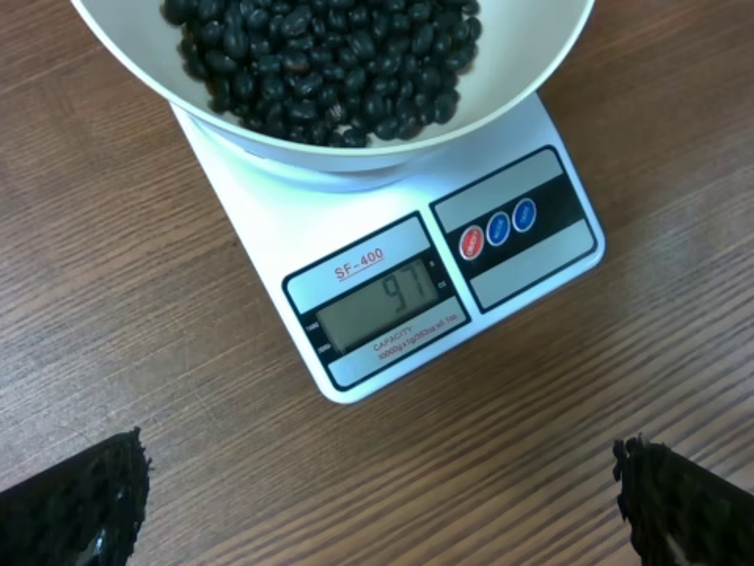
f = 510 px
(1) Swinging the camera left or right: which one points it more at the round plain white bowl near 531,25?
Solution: right
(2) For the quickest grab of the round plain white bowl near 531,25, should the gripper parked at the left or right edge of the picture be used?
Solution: right
